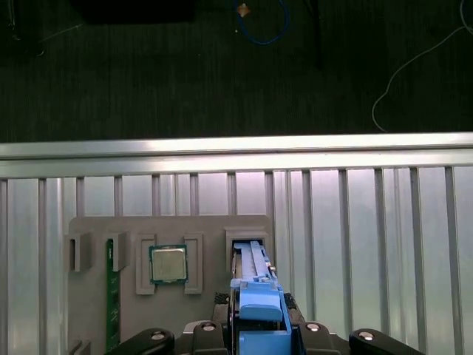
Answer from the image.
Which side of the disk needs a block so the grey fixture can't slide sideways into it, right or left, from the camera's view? left
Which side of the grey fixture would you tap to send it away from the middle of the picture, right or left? right
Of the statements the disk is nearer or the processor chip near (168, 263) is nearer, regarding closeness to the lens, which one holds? the disk is nearer
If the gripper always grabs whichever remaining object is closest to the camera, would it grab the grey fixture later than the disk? yes
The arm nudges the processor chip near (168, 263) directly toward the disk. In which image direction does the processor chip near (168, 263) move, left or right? right
